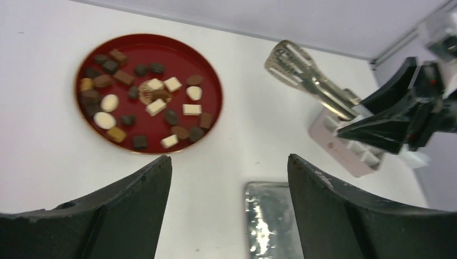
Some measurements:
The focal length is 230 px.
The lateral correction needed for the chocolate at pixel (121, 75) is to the left.
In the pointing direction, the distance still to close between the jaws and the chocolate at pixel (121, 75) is 31.7 cm.
